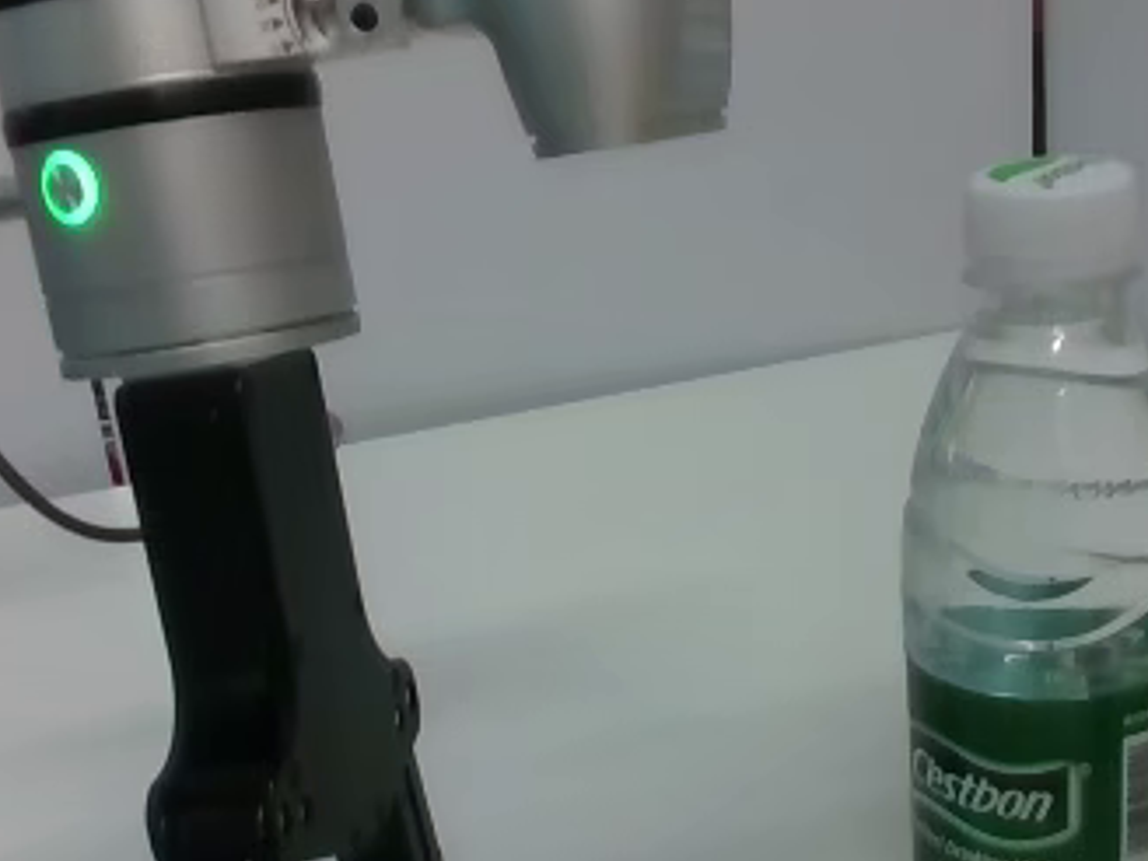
1. If the bottle cap at x=1048, y=218 gets towed away from the middle of the image, which side goes first, right or left?
right
2. The bottle cap at x=1048, y=218 never gets reached by a sideways scan starting at the image centre if the scan goes which way, right or left?
left
